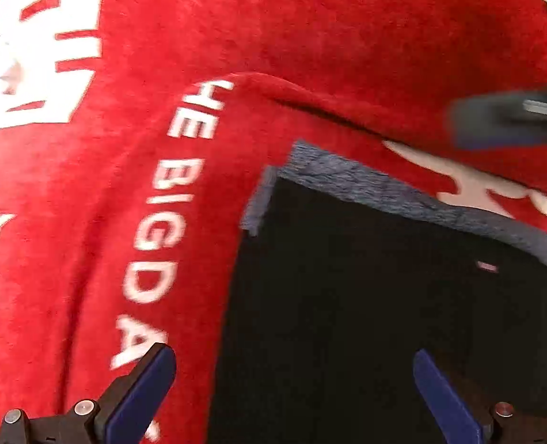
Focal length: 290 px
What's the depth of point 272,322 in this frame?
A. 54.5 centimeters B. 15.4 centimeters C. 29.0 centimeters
B
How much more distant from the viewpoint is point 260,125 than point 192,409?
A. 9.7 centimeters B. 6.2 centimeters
A
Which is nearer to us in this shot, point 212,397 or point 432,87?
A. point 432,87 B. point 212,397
B
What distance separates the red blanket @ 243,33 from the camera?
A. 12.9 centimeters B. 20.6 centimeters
B
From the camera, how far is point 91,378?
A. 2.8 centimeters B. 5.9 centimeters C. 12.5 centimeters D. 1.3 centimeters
C
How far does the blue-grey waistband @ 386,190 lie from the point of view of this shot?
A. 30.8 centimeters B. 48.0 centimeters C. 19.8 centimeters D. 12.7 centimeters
C
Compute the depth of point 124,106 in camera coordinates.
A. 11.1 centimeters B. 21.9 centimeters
B
